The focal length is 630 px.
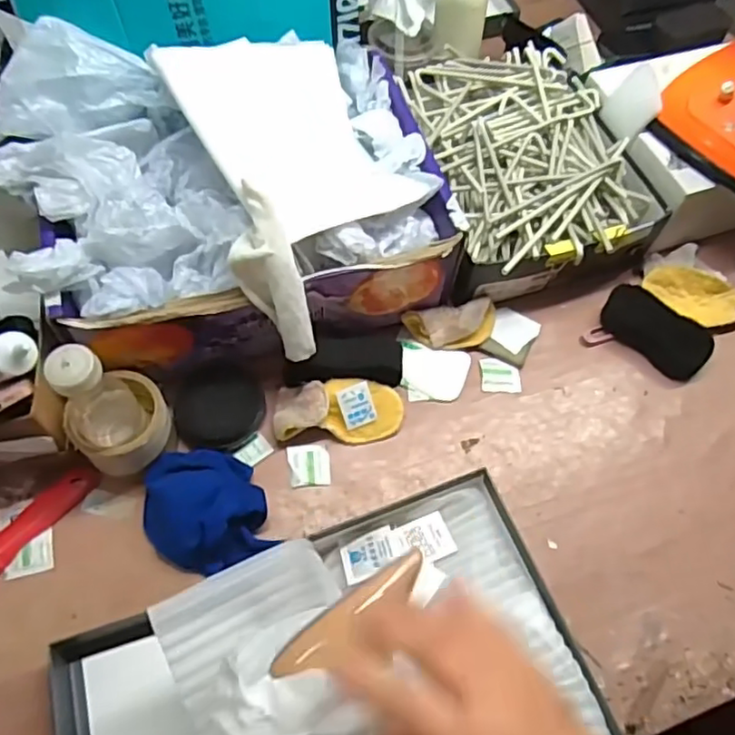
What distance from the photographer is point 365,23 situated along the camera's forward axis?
0.82 meters

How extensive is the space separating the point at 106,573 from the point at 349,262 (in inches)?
15.04

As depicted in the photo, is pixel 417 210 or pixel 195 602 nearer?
pixel 195 602

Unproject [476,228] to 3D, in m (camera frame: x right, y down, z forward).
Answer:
(0.126, -0.160, 0.723)

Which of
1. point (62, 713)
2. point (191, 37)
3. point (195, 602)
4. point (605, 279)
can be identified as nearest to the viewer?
point (195, 602)

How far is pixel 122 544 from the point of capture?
24.38 inches

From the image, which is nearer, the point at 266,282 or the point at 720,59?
the point at 266,282

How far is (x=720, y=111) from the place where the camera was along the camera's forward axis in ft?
2.31

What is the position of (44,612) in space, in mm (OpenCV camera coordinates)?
(-299, 227, 583)

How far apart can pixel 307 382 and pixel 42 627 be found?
336 mm

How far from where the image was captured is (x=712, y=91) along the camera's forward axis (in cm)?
70.7

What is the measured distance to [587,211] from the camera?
0.72 m

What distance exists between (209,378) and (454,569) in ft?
1.05

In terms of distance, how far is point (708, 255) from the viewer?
2.668 feet

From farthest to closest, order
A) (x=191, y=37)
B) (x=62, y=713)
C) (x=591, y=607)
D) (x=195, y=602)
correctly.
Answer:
1. (x=191, y=37)
2. (x=591, y=607)
3. (x=62, y=713)
4. (x=195, y=602)

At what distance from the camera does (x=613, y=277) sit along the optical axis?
0.80 m

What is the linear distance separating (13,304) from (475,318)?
0.49 meters

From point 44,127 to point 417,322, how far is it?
434 mm

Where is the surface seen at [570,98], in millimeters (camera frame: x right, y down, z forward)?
(253, -336, 786)

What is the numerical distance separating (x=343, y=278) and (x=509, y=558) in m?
0.30

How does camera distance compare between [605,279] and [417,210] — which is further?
[605,279]

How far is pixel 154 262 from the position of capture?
0.63 metres

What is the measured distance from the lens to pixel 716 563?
62.1cm
